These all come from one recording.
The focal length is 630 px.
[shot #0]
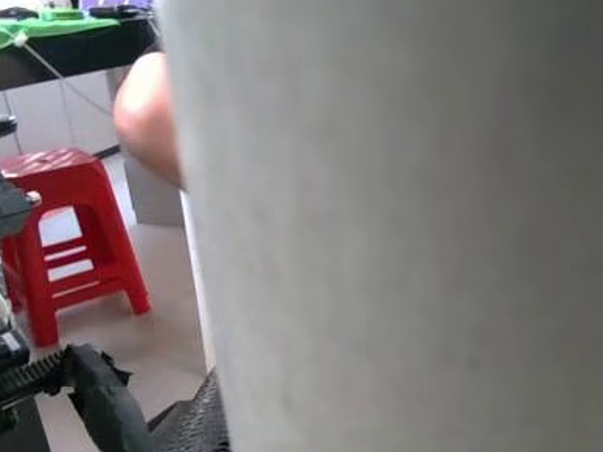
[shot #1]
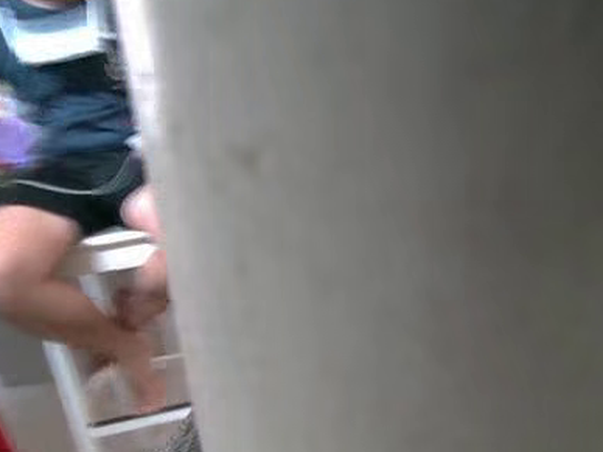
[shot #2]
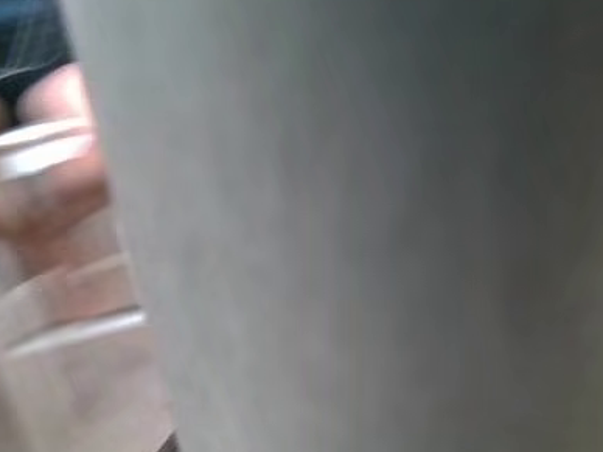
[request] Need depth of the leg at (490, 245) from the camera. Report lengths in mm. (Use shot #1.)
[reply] 43
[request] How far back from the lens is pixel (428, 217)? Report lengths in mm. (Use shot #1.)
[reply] 43
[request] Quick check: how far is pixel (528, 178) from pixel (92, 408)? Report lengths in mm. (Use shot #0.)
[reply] 263
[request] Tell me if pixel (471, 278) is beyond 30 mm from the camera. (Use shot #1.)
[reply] Yes.
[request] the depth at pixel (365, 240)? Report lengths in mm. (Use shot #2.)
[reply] 46
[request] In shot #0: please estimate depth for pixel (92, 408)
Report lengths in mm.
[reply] 269
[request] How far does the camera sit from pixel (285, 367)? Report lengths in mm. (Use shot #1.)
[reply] 52
